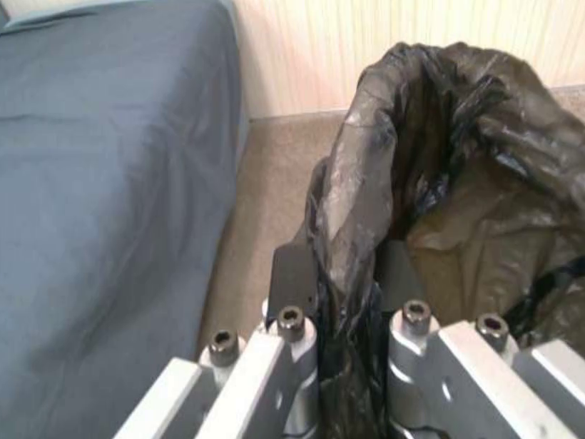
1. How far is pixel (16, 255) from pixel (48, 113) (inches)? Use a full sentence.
The real-world distance between pixel (16, 255) and pixel (48, 113) is approximately 8.7 in.
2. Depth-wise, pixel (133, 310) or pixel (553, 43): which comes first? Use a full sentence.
Between pixel (553, 43) and pixel (133, 310), the nearer to the camera turns out to be pixel (133, 310).
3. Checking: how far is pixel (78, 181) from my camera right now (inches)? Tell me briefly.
By my estimate, pixel (78, 181) is 15.8 in from the camera.
